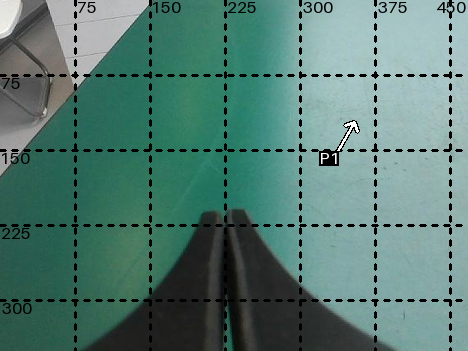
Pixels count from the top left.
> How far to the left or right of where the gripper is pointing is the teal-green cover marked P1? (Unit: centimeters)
right 14.6
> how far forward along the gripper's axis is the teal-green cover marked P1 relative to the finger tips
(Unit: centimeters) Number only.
31.1
